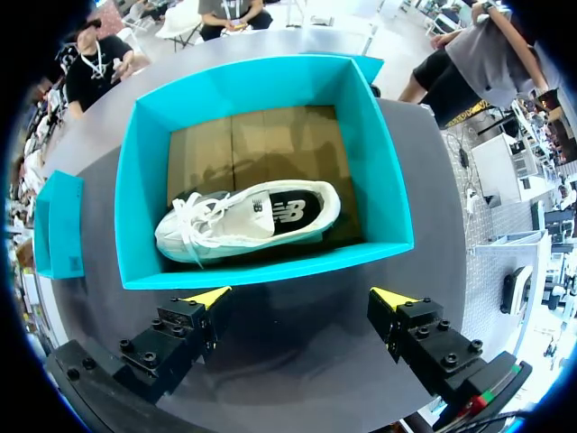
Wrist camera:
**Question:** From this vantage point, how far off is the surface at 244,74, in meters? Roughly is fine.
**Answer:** about 0.22 meters

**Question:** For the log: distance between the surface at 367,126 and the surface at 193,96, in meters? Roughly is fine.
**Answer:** about 0.29 meters

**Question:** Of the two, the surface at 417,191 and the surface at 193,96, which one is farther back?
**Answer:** the surface at 417,191

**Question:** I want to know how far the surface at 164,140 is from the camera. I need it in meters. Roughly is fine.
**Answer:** about 0.28 meters

